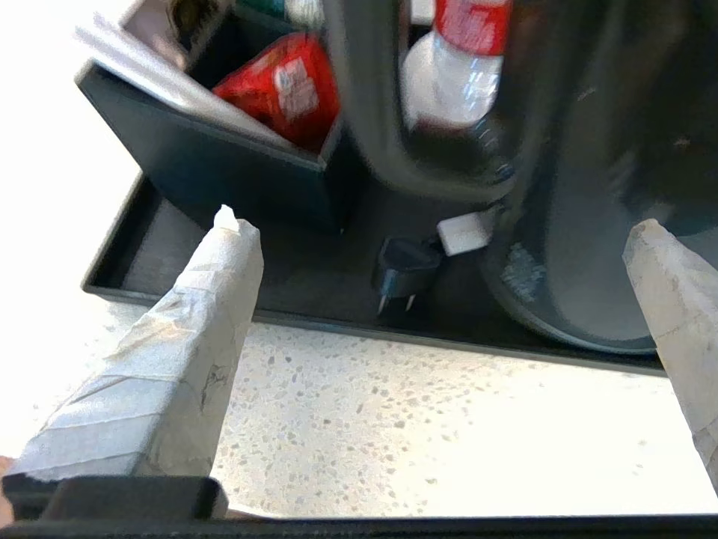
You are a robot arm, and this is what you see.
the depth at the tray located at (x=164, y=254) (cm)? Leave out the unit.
27.2
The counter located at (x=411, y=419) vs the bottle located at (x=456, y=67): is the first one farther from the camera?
No.
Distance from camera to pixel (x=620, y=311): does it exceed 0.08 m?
Yes.
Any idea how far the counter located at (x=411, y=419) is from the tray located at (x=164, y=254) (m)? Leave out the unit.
0.161
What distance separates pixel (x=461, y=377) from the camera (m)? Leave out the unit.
0.217
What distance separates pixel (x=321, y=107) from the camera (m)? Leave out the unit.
0.294
